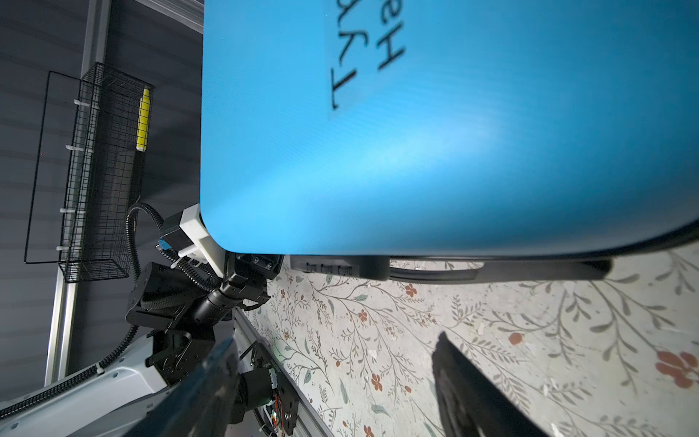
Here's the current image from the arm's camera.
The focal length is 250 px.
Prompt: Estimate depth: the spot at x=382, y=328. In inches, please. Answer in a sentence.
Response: From the look of it, the spot at x=382, y=328 is 12.1 in from the camera.

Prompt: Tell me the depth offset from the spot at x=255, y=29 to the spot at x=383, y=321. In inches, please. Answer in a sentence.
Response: Depth-wise, the spot at x=383, y=321 exceeds the spot at x=255, y=29 by 7.6 in.

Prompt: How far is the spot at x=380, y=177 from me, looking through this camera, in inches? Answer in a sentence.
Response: The camera sees the spot at x=380, y=177 at a depth of 2.5 in.

